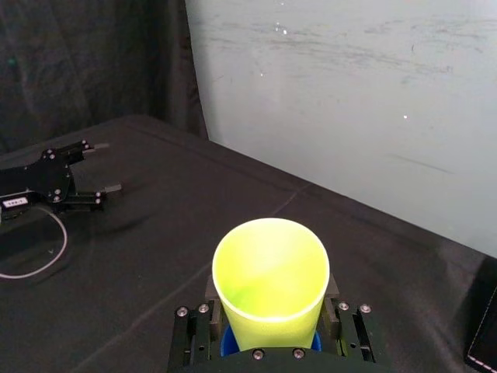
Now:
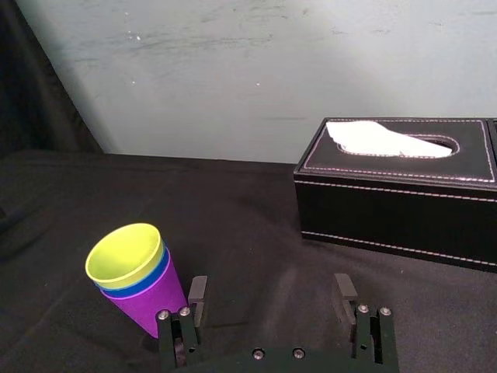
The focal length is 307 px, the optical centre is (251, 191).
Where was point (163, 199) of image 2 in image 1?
hidden
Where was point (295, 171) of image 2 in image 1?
out of view
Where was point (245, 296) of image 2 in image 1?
out of view
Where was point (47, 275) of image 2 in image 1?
[142, 274]
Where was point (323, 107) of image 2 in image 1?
[481, 167]
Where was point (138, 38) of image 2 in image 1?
[285, 32]
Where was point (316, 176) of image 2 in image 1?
out of view
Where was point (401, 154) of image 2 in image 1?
out of view
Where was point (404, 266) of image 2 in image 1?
out of view
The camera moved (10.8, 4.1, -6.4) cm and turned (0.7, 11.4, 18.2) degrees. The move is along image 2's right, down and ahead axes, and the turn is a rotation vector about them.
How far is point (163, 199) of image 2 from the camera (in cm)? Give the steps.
Match in image 1: hidden, so can't triangulate
Depth by eye ≈ 49.1 cm
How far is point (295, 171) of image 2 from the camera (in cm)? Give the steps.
Match in image 1: out of view, so can't triangulate
Depth by eye ≈ 31.1 cm
